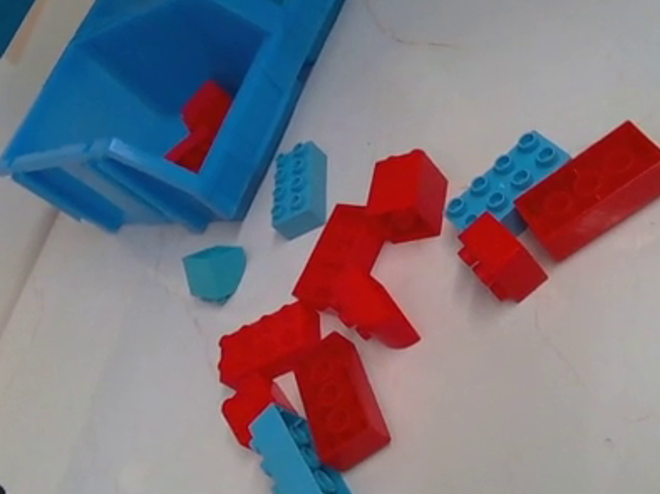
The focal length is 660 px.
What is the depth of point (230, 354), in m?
0.398
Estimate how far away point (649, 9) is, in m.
0.355
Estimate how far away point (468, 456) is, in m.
0.295
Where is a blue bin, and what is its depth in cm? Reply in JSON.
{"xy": [181, 27], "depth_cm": 52.4}
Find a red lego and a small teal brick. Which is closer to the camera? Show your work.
Red lego: at (625, 169), depth ~ 29.1 cm
Small teal brick: at (300, 166), depth ~ 44.5 cm
Depths: 29.1 < 44.5
Closer to the camera: red lego
